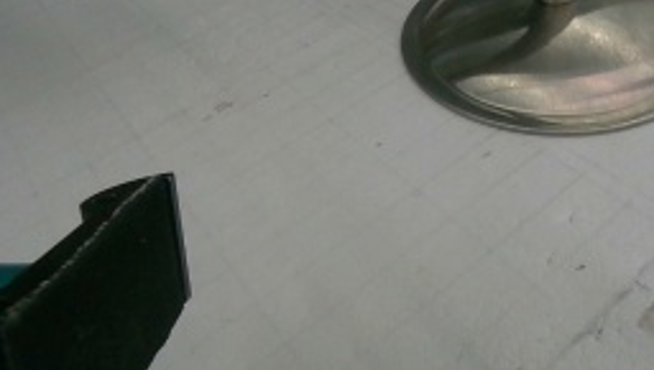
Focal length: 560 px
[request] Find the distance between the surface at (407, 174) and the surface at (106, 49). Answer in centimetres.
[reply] Around 20.8 cm.
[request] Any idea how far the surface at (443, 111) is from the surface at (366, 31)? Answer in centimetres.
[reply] Around 7.8 cm.
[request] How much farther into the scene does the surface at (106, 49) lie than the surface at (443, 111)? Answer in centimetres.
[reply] Around 9.5 cm.
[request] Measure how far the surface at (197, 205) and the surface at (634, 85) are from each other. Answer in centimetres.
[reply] Around 18.4 cm.
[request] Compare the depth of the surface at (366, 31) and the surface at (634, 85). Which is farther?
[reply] The surface at (366, 31).
